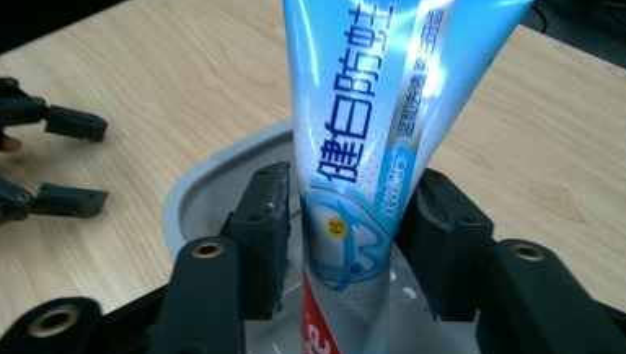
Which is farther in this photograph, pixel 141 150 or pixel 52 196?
pixel 141 150

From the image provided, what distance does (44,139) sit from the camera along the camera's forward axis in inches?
11.79

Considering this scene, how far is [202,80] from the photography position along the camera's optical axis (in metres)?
0.33

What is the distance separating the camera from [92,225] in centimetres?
25.1

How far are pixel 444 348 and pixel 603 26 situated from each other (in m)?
1.68

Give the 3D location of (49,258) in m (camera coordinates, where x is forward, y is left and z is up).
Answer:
(0.238, 0.177, -0.055)

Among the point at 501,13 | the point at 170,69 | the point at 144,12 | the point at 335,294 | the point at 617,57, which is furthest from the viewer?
the point at 617,57

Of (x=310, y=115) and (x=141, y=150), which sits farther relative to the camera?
(x=141, y=150)

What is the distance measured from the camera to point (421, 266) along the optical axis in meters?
0.08

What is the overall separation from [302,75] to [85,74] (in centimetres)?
36.0

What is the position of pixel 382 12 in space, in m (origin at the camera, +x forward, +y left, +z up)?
(0.063, -0.012, 0.029)

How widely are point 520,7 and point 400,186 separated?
1.47 inches

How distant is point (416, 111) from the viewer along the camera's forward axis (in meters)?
0.07

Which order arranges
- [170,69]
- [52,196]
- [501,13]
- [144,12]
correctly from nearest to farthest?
[501,13], [52,196], [170,69], [144,12]

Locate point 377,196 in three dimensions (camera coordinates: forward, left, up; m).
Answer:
(0.070, -0.013, -0.004)

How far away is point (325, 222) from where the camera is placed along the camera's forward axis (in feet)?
0.25

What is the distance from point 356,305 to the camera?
0.08m

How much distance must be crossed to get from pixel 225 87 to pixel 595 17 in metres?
1.67

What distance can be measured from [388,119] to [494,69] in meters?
0.30

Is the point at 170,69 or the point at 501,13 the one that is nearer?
the point at 501,13

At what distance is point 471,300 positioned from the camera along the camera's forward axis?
0.07 metres

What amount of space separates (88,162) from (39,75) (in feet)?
0.45

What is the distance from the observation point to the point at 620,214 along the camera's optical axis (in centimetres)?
23.2
